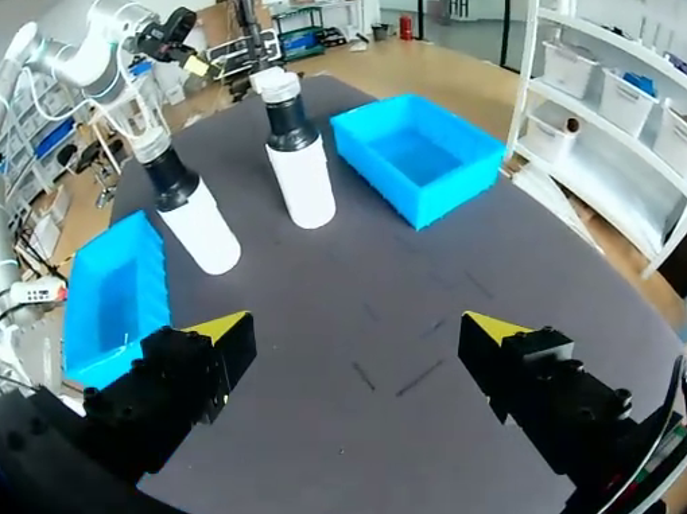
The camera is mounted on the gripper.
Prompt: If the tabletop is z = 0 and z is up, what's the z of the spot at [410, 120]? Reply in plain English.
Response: The spot at [410, 120] is 2.5 cm above the tabletop.

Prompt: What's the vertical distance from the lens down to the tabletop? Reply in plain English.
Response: The camera is 28.3 cm above the tabletop.

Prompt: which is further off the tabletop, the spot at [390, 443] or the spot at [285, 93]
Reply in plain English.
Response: Of the spot at [390, 443] and the spot at [285, 93], the spot at [285, 93] is higher.

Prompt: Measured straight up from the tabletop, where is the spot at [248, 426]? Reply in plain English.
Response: The spot at [248, 426] is 0.0 cm above the tabletop.

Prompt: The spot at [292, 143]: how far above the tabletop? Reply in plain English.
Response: The spot at [292, 143] is 13.0 cm above the tabletop.

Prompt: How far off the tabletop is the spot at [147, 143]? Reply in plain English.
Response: The spot at [147, 143] is 19.7 cm above the tabletop.

